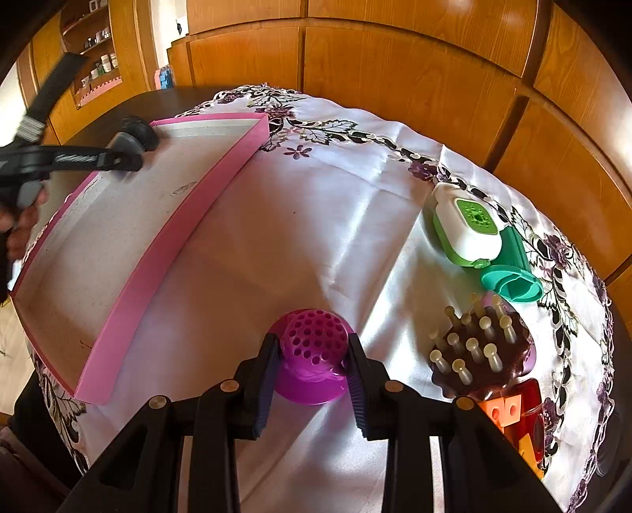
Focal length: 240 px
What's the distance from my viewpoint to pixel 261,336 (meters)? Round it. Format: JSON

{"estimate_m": 0.13}

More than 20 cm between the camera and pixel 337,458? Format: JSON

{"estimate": false}

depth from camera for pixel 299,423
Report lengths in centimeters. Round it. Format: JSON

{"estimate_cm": 11}

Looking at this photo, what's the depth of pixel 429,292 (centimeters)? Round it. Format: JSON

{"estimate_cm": 16}

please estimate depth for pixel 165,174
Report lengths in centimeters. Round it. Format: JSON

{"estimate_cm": 21}

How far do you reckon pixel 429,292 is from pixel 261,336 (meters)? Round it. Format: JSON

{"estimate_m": 0.12}

